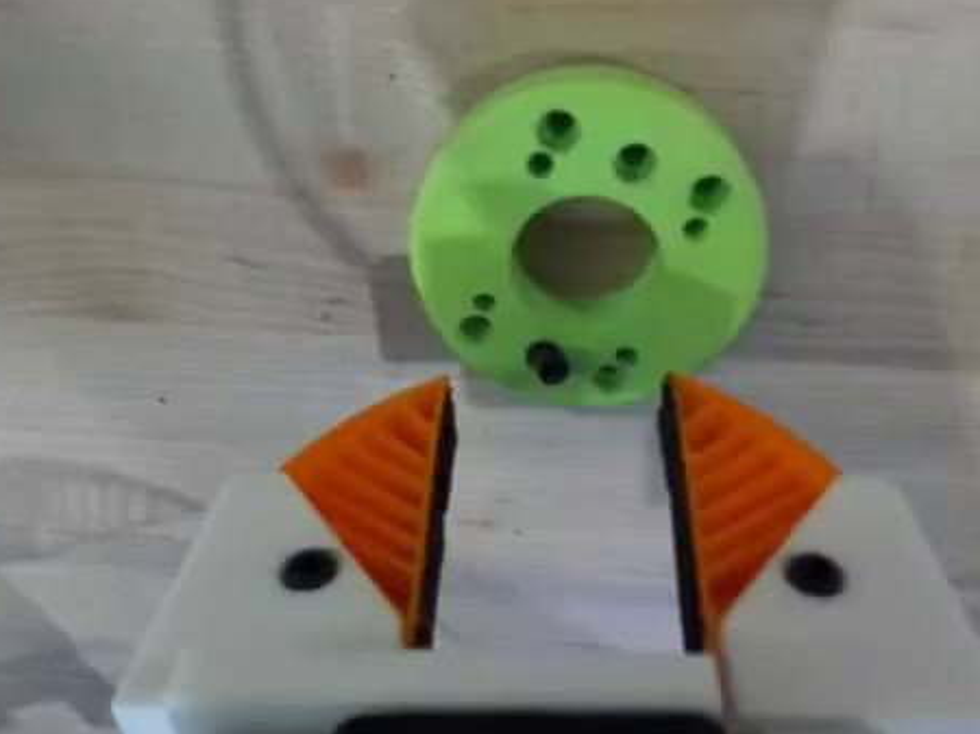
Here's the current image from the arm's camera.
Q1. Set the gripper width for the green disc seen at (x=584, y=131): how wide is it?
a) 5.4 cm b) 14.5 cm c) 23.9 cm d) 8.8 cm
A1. d)

